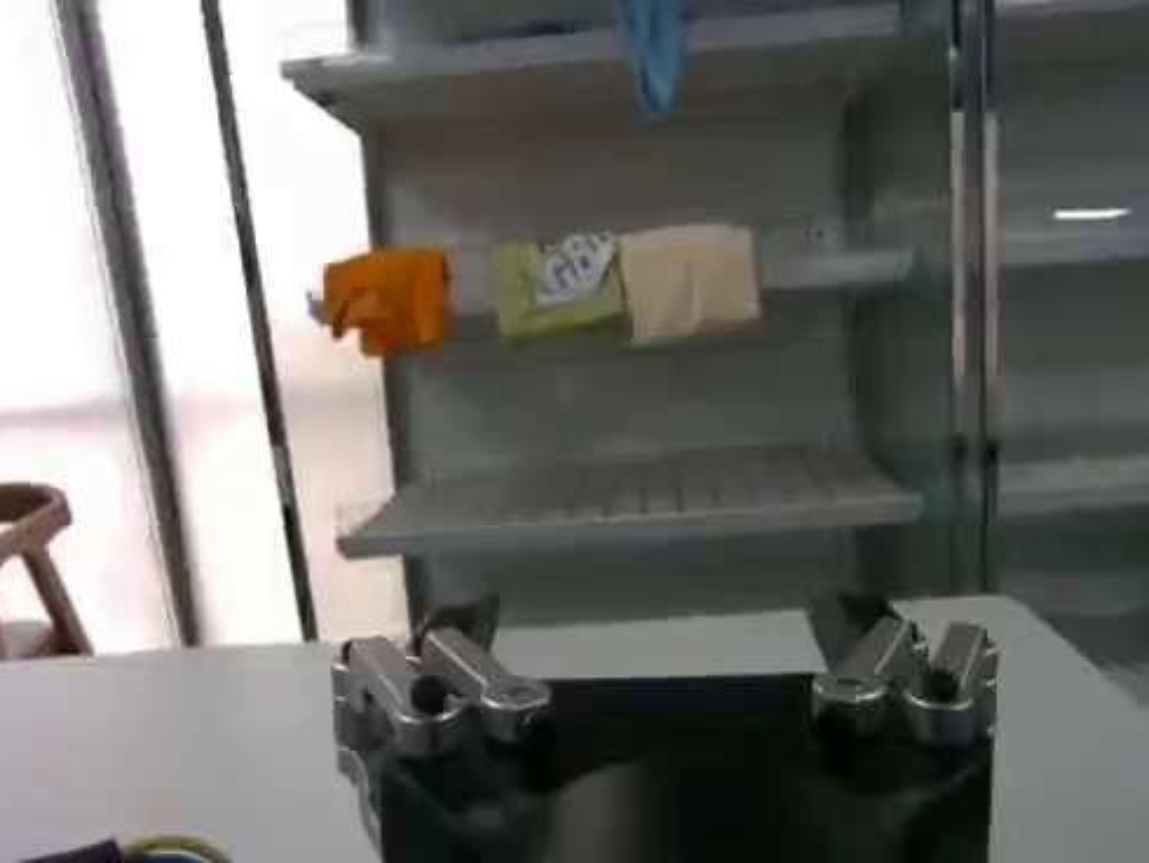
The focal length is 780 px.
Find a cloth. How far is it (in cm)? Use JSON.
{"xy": [685, 266], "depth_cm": 112.3}
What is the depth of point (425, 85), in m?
1.188
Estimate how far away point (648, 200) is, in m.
1.488
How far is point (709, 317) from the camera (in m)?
1.129
